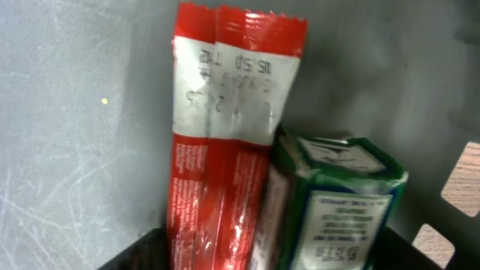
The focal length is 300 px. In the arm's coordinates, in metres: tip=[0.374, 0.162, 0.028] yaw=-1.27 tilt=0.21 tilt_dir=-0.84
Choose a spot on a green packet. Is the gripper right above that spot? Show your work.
Green packet: at (328, 263)
Where the gripper would land: (269, 243)
Offset right in the picture ≈ 0.012 m
Offset up in the picture ≈ 0.008 m (as if seen from straight overhead; perspective puts the point's pixel below the landing spot)
Picture right, in the arm's axes = (cos(yaw), sin(yaw)) = (cos(-1.27), sin(-1.27)) = (0.296, -0.955)
Picture up, in the arm's axes = (-sin(yaw), cos(yaw)) = (0.955, 0.296)
Move = offset right × picture right + offset up × picture up = 0.012 × (0.296, -0.955) + 0.008 × (0.955, 0.296) = (0.011, -0.009) m
Target = tip + move = (0.374, 0.162) + (0.011, -0.009) = (0.385, 0.153) m
Length of the move = √(0.011² + (-0.009)²) = 0.014 m
Lined up (within 0.02 m)? 0.014 < 0.02, so yes
